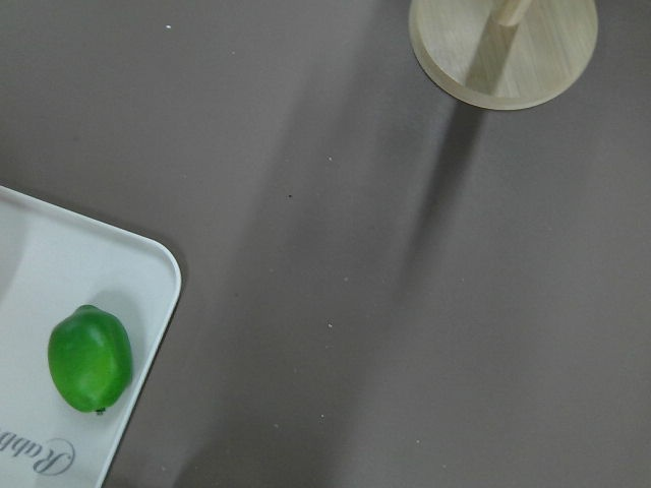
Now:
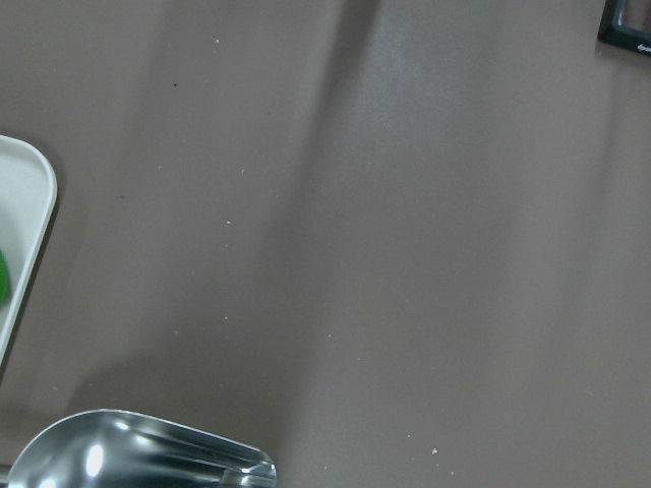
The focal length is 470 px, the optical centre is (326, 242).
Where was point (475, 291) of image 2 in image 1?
[559, 411]
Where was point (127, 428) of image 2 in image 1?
out of view
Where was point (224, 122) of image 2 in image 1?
[331, 232]
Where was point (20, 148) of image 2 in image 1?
[150, 246]
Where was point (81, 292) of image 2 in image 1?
[194, 379]
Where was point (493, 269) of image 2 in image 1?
[578, 392]
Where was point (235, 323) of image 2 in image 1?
[331, 422]
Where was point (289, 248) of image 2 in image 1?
[384, 354]
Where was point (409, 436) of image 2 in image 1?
out of view
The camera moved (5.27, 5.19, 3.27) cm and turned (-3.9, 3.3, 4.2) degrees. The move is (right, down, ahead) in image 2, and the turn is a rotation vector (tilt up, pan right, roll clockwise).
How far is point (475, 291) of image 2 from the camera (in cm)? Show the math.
Match in image 1: (559, 411)
Lens distortion: small
Corrected for the turn = (559, 411) rotated by (3.9, -3.3, -4.2) degrees = (532, 356)
Disparity in y = 356 - 291 = 65 px
Pixels from centre = 356 - 242 = 114 px
Depth = (focal length × move down - pixels from centre × move ahead) / disparity = (470 × 5.19 - 114 × 3.27) / 65 = (2439.3 - 372.78) / 65 = 2066.52 / 65 = 31.8 cm
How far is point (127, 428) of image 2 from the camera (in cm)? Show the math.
Match in image 1: out of view, so can't triangulate
Depth ≈ 28.1 cm
